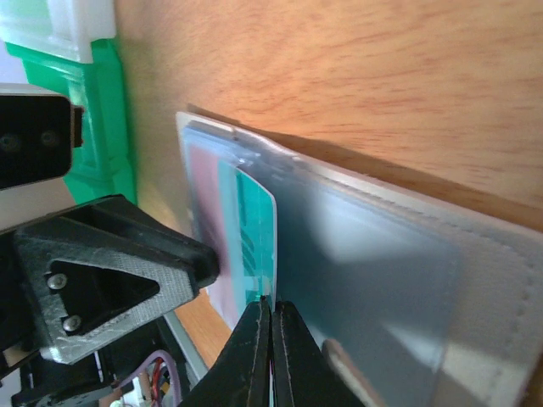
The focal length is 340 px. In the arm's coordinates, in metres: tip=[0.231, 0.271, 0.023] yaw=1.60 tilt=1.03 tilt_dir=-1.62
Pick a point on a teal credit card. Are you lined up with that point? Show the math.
Teal credit card: pixel (249, 209)
Spot straight below the gripper: (307, 304)
Offset right in the image ≈ -0.024 m
Offset up in the image ≈ 0.023 m
Image right, in the arm's axes = (cos(yaw), sin(yaw)) = (cos(1.60), sin(1.60)) = (-0.029, 1.000)
Image up, in the arm's axes = (-sin(yaw), cos(yaw)) = (-1.000, -0.029)
Move = offset right × image right + offset up × image up = -0.024 × (-0.029, 1.000) + 0.023 × (-1.000, -0.029) = (-0.022, -0.025) m
Goal = tip + move = (0.231, 0.271) + (-0.022, -0.025) = (0.209, 0.246) m
Distance to move = √((-0.022)² + (-0.025)²) = 0.033 m
Lined up (within 0.02 m)? 0.033 ≥ 0.02, so no
